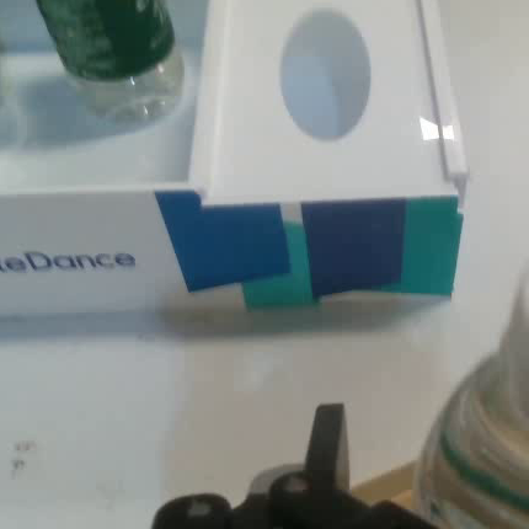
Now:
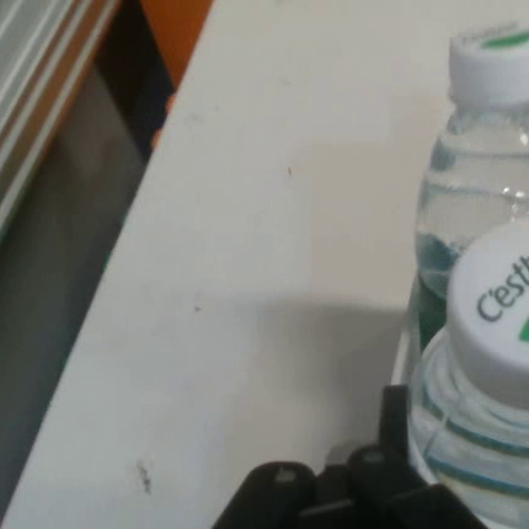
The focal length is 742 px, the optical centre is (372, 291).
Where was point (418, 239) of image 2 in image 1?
out of view
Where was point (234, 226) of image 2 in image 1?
out of view
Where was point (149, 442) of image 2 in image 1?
out of view
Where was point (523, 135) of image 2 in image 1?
out of view
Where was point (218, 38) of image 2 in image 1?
out of view
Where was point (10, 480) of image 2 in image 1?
out of view
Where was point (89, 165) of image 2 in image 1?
out of view
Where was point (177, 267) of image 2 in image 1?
out of view
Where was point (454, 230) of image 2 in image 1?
out of view
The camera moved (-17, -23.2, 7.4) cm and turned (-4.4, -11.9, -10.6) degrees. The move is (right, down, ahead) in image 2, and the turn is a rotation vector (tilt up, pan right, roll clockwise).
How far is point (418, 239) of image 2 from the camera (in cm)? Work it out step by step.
Match in image 1: out of view, so can't triangulate
Depth: about 29.3 cm
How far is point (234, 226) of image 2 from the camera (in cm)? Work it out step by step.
Match in image 1: out of view, so can't triangulate
Depth: about 44.7 cm
